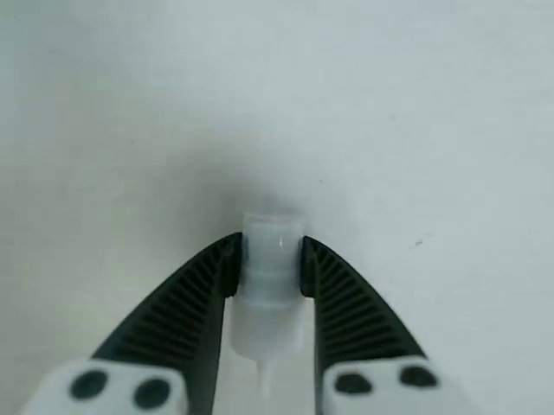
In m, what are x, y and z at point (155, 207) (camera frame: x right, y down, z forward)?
(-0.051, 0.000, 0.156)

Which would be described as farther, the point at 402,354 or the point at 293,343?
the point at 293,343

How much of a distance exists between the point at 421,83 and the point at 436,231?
0.190ft

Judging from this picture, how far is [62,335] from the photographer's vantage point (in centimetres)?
18.1

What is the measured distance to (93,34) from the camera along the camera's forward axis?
13.4 cm

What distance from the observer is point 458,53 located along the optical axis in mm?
133

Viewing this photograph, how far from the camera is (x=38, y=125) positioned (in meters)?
0.146

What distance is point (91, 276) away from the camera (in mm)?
168

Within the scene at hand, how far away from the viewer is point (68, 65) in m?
0.138

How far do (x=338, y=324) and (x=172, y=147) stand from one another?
0.091 meters

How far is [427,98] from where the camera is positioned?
139mm

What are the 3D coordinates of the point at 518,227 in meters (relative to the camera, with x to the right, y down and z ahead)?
(0.092, 0.008, 0.155)

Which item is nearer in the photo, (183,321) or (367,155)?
(183,321)

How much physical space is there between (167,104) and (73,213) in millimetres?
61

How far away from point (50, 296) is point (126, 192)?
6.5cm

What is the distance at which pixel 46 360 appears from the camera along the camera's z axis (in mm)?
188

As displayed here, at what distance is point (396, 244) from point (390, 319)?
0.222 ft

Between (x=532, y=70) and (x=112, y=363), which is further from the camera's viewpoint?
(x=532, y=70)

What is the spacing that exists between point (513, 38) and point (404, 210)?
69 mm

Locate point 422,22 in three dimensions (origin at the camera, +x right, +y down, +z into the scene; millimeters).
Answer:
(46, -62, 130)

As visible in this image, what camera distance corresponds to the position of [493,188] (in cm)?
15.0
